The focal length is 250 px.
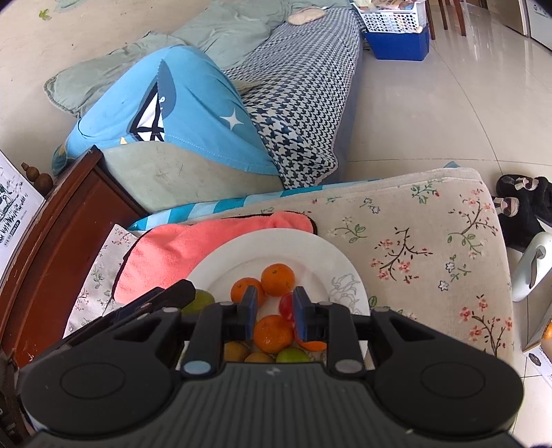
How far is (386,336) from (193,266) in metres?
0.257

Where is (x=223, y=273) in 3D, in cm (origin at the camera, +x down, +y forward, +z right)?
(4.5, 27.2, -5.3)

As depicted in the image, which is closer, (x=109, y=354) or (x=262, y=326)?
(x=109, y=354)

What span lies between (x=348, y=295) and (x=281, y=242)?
0.091 meters

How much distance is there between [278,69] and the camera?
54.1 centimetres

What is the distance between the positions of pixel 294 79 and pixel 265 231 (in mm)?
408

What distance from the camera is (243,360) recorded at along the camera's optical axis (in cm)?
19.1

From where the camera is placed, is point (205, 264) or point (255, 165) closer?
point (205, 264)

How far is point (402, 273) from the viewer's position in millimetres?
202

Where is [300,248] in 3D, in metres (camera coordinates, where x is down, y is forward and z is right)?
(0.016, 0.246, 0.027)

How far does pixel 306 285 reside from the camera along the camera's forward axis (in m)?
0.227

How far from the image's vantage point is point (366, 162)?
2.559ft

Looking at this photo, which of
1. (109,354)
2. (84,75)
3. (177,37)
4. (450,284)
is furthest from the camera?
(177,37)

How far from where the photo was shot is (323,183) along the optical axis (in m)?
0.520

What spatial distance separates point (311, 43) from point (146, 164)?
2.235 feet

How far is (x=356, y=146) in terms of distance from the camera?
84.6 centimetres

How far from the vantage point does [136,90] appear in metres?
0.259

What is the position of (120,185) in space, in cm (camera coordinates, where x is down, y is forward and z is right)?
(-9.7, 46.5, -31.7)

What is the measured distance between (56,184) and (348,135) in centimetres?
80.3

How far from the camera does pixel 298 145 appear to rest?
407 mm

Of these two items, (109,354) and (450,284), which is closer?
(109,354)

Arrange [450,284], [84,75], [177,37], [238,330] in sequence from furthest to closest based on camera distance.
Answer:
1. [177,37]
2. [84,75]
3. [450,284]
4. [238,330]

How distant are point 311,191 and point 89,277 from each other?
404 mm
